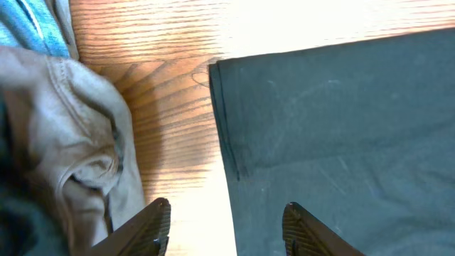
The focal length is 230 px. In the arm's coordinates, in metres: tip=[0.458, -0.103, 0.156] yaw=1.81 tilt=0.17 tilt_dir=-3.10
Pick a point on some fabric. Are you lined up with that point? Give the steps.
Fabric: pixel (70, 116)
Spot straight below the gripper: (222, 116)
Gap right in the image ~ -0.099 m
Gap up in the image ~ 0.025 m
Image right, in the arm's axes = (cos(yaw), sin(yaw)) = (cos(1.81), sin(1.81)) = (-0.237, 0.972)
Image up, in the arm's axes = (-sin(yaw), cos(yaw)) = (-0.972, -0.237)
Move = gap right * image right + gap up * image up = -0.099 * (-0.237, 0.972) + 0.025 * (-0.972, -0.237) = (-0.001, -0.102) m
Target = tip + move = (0.458, -0.103) + (-0.001, -0.102) = (0.457, -0.205) m
Distance to move = sqrt((-0.001)**2 + (-0.102)**2) = 0.102 m
Lined up (within 0.02 m)? 0.102 >= 0.02, so no
